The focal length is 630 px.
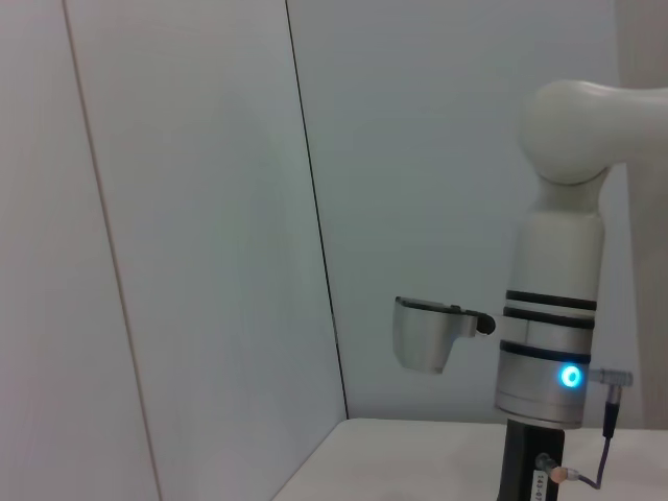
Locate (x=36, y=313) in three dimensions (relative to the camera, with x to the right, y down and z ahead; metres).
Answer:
(-0.201, 0.042, 0.442)

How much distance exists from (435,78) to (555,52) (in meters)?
0.144

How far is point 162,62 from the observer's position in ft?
1.904

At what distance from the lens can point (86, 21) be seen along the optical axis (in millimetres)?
492

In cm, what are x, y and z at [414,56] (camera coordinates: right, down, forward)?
(11.2, -25.1, 81.6)

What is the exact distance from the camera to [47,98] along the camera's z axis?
454mm

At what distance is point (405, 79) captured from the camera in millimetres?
824

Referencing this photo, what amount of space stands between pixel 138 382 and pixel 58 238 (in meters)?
0.145

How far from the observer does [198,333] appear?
2.011ft

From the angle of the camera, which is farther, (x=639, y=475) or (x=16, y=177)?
(x=639, y=475)

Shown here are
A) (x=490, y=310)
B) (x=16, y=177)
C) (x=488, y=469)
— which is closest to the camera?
(x=16, y=177)

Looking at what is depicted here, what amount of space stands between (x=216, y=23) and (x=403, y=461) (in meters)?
0.541

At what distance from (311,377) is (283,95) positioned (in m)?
0.365

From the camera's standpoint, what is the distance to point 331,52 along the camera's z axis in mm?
842

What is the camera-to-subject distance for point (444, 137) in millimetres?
825

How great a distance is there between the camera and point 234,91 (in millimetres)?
700

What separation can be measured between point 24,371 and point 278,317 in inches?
14.18

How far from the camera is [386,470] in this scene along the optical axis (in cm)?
74.9

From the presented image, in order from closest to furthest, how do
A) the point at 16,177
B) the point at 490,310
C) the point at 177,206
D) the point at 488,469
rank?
the point at 16,177, the point at 177,206, the point at 488,469, the point at 490,310

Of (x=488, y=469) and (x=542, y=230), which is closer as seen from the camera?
(x=542, y=230)

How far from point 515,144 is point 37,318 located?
59.5cm

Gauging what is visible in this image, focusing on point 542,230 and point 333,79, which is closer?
point 542,230

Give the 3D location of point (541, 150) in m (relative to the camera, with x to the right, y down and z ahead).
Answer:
(0.147, -0.071, 0.440)
